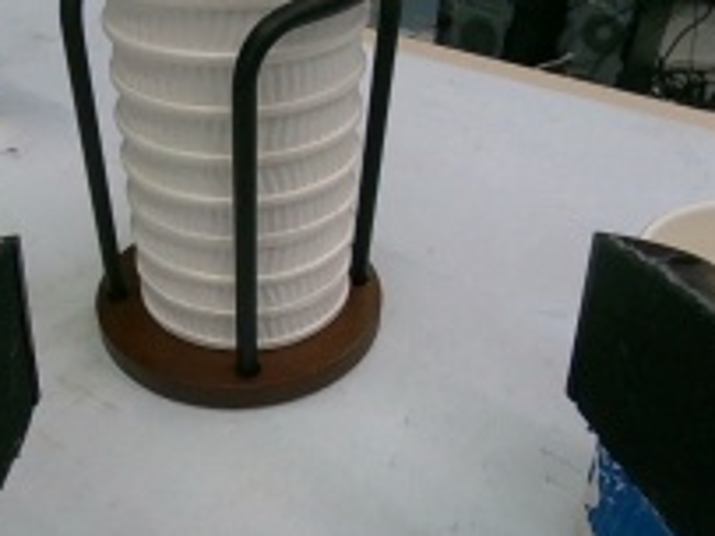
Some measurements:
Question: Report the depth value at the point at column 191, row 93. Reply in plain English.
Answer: Roughly 20.5 centimeters from the viewpoint.

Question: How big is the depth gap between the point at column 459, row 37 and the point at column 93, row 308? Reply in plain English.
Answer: 139.2 centimeters farther.

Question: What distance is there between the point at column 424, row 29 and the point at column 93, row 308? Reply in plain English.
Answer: My estimate is 233.2 centimeters.

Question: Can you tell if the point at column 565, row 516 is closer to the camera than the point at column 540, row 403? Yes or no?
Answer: yes

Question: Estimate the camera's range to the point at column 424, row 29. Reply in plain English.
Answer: I'd estimate 247.7 centimeters.

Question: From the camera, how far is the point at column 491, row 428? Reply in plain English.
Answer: That's 25.3 centimeters.

